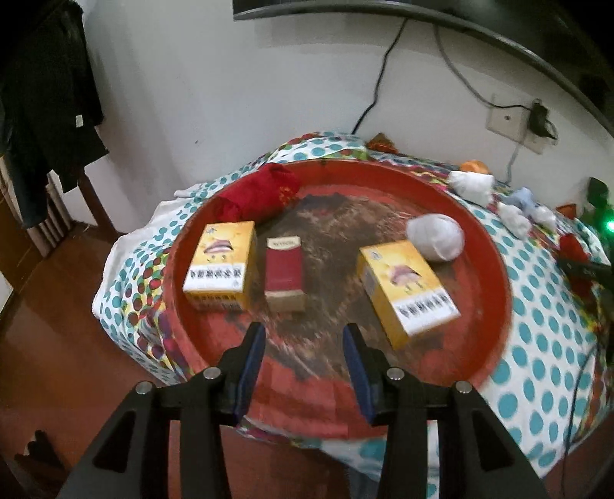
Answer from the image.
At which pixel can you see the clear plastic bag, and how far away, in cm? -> I don't see any clear plastic bag in this image.
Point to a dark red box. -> (284, 269)
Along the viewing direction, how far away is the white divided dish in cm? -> I can't see the white divided dish here.
